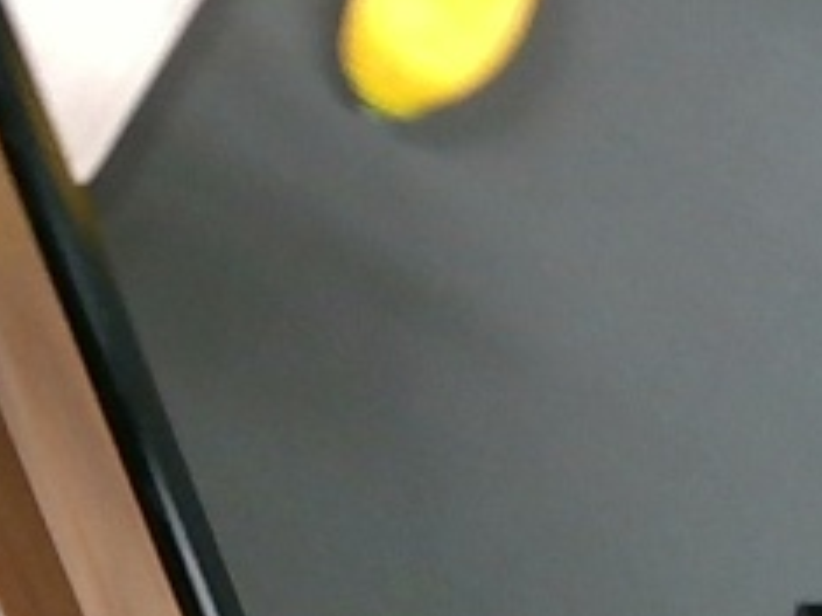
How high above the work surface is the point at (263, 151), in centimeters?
About 0.0 cm
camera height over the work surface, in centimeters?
About 48.0 cm
